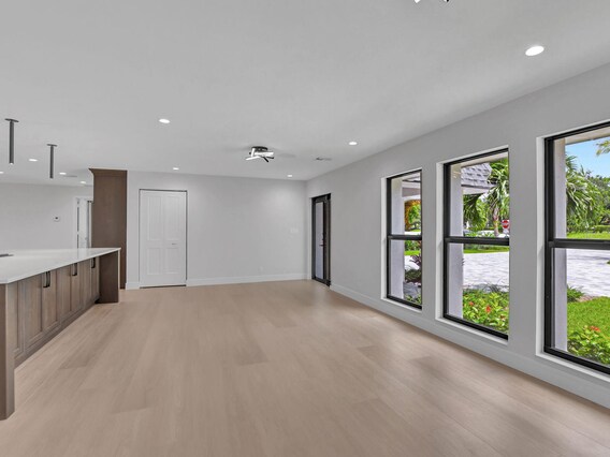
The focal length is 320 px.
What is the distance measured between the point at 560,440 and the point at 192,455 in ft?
7.18

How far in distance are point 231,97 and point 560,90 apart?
2.83 metres

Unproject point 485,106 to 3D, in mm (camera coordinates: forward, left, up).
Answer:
(3061, -1802, 1210)

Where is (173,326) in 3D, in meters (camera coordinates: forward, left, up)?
(4.23, 1.72, -1.29)

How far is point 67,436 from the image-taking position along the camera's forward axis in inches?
78.9

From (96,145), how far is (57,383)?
3388 millimetres

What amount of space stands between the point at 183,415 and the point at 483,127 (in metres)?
3.69

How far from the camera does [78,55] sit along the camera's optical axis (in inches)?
90.9

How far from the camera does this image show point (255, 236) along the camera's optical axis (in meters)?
7.65

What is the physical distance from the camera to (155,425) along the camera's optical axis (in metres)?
2.10

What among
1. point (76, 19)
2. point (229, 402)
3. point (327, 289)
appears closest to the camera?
point (76, 19)

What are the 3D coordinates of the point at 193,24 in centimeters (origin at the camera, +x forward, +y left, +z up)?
(193, 66, 123)

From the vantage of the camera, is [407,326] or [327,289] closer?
[407,326]

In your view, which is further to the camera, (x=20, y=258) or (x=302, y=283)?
(x=302, y=283)

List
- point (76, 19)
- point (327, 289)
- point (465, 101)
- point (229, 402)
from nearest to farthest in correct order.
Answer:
point (76, 19) < point (229, 402) < point (465, 101) < point (327, 289)

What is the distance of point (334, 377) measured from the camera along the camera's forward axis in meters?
2.73

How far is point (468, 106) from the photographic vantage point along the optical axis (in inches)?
121

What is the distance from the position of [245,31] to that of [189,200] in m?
5.63

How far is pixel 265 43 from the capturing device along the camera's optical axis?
83.3 inches

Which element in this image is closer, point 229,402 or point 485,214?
point 229,402

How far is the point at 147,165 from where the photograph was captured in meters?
6.19

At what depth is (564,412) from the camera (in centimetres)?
214

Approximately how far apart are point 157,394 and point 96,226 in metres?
5.43
